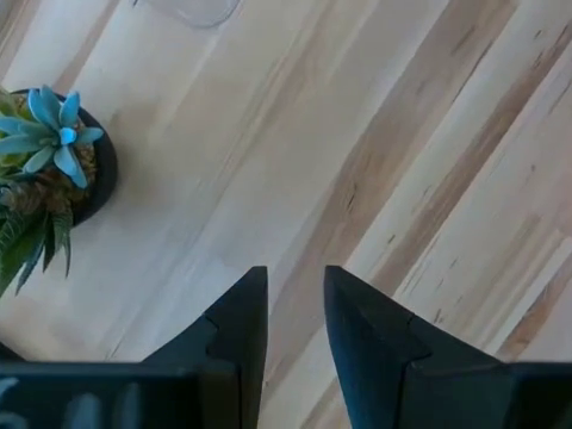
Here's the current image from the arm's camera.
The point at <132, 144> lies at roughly 0.312m from the camera.
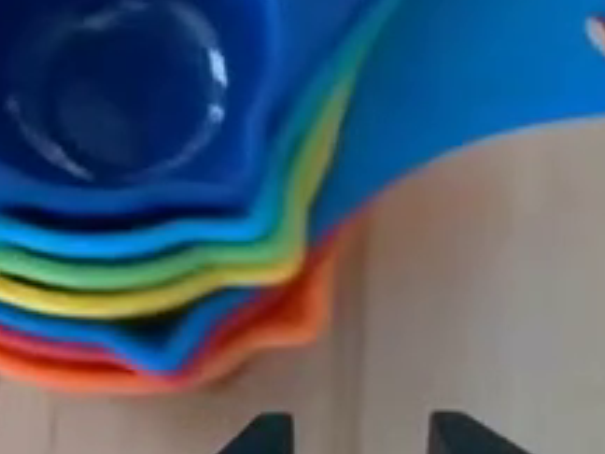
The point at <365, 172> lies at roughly 0.145m from the camera.
